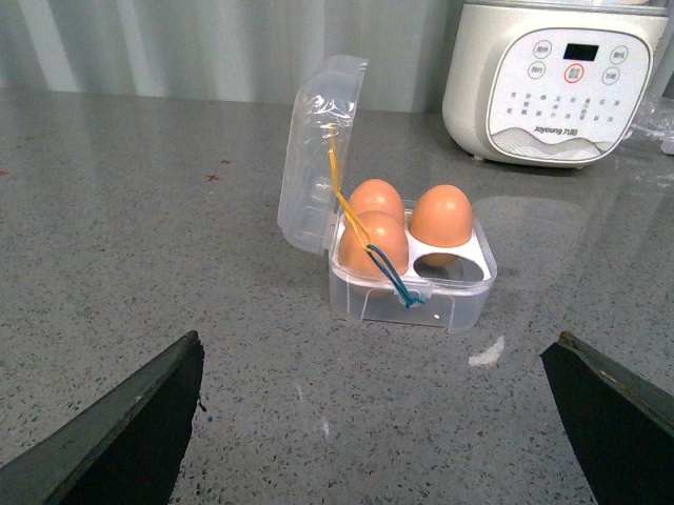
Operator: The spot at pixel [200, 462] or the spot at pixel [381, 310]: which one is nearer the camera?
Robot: spot at pixel [200, 462]
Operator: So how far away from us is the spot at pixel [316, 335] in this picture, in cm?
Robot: 24.2
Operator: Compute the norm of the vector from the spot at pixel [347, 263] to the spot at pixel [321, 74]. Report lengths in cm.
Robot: 10.1
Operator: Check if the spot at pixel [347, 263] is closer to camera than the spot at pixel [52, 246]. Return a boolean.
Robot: true
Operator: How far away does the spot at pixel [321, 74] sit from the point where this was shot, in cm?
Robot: 19.9
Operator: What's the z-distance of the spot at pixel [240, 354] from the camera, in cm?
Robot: 22.6
